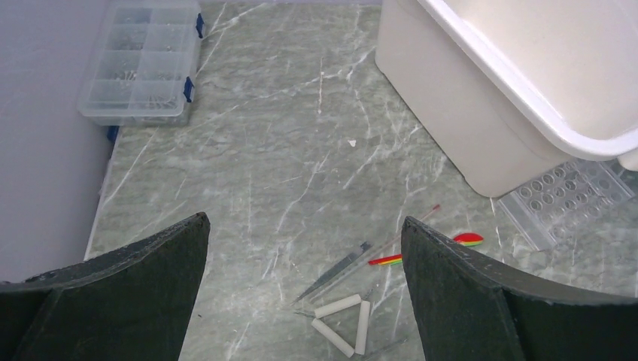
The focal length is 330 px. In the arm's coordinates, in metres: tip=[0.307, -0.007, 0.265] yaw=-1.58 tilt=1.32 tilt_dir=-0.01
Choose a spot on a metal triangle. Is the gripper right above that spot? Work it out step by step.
Metal triangle: at (344, 325)
Spot straight below the gripper: (308, 288)
Offset right in the image: about 0.042 m
Offset up in the image: about -0.039 m
Image right, in the arm's axes = (cos(yaw), sin(yaw)) = (cos(-1.58), sin(-1.58)) = (-0.009, -1.000)
Image up, in the arm's axes = (-sin(yaw), cos(yaw)) = (1.000, -0.009)
Move = offset right * image right + offset up * image up = 0.042 * (-0.009, -1.000) + (-0.039) * (1.000, -0.009) = (-0.039, -0.042) m
Target = tip + move = (0.307, -0.007) + (-0.039, -0.042) = (0.268, -0.049) m
Distance to move = sqrt((-0.039)^2 + (-0.042)^2) = 0.057 m
Lined up (within 0.02 m)? 0.057 >= 0.02, so no
